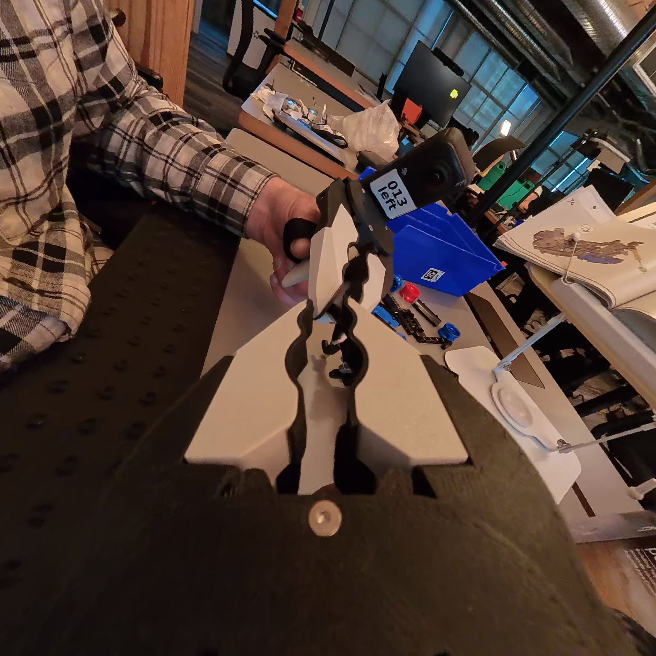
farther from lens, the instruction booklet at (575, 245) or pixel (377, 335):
instruction booklet at (575, 245)
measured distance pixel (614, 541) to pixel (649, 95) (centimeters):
659.5
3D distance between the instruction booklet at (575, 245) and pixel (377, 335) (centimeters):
42.1
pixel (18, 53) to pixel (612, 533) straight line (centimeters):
50.3
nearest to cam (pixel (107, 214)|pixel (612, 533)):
pixel (612, 533)
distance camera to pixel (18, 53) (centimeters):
14.1
